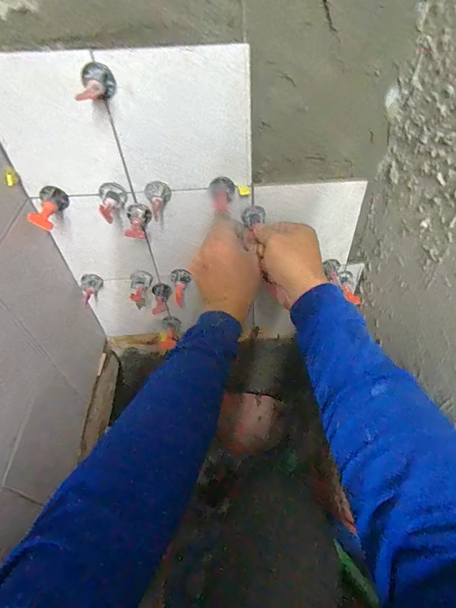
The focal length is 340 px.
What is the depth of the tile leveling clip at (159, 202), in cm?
41.9
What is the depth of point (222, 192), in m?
0.410
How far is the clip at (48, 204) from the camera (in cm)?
40.9
